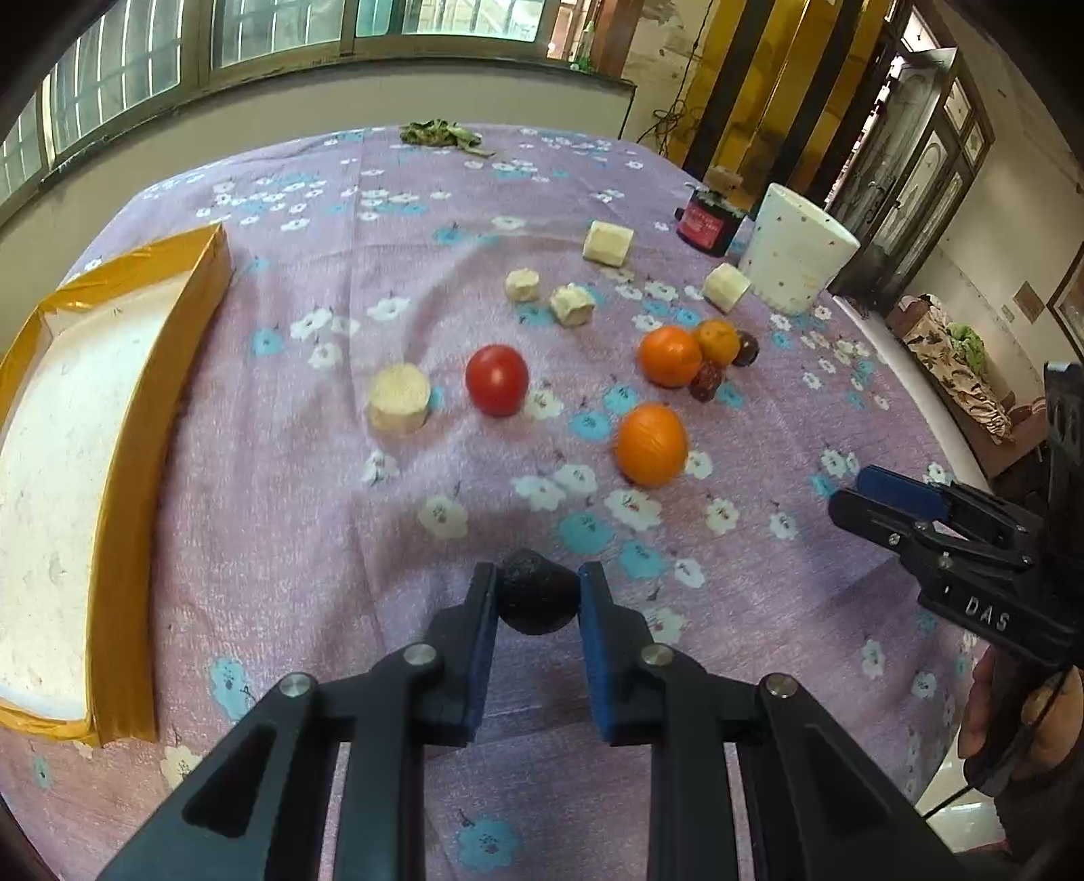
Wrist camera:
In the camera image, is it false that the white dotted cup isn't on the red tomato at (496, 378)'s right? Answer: yes
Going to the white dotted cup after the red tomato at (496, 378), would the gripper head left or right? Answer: right
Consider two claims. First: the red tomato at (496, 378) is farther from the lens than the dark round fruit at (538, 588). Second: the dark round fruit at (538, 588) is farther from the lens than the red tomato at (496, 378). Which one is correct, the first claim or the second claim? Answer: the first claim
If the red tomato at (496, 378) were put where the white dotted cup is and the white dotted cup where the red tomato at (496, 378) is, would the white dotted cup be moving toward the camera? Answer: yes
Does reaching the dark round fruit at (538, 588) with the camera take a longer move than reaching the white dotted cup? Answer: no
